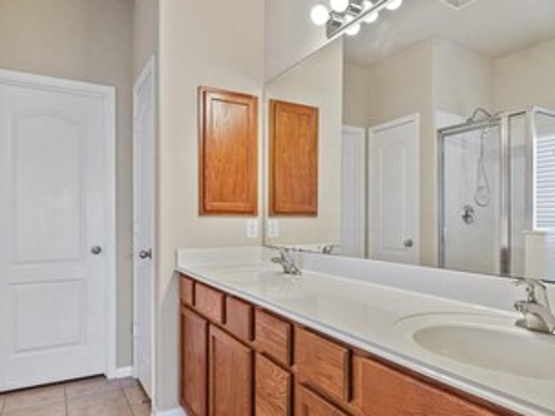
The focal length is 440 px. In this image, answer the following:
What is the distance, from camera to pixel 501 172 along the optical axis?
129 cm

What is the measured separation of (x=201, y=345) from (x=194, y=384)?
269 millimetres

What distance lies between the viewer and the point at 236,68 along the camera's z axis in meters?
2.73

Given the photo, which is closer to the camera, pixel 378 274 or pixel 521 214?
pixel 521 214

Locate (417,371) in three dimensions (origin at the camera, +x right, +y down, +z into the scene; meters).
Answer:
(0.29, 0.33, 0.85)

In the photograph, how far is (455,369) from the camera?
76 cm

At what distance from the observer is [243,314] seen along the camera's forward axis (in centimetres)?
168

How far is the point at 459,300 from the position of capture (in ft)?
4.53

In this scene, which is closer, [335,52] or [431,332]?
[431,332]

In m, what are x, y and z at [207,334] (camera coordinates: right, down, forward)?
(-0.30, 0.58, 2.06)

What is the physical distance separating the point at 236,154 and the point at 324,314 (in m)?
1.61

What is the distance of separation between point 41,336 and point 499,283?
2.95 m

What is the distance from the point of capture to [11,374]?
303cm

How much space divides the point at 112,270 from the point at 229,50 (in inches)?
68.1

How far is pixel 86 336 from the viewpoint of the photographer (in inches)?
127

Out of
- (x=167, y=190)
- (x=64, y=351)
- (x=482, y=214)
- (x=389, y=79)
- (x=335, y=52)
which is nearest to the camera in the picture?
(x=482, y=214)

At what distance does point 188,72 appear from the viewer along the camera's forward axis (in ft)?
8.49

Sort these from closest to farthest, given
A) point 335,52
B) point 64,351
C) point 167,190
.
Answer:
point 335,52
point 167,190
point 64,351

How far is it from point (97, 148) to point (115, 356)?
1.47 m

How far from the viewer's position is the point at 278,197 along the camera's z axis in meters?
2.62

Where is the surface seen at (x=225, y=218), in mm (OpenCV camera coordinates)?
(-285, 64, 2680)

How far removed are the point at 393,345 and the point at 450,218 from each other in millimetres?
693

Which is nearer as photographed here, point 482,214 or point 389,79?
point 482,214
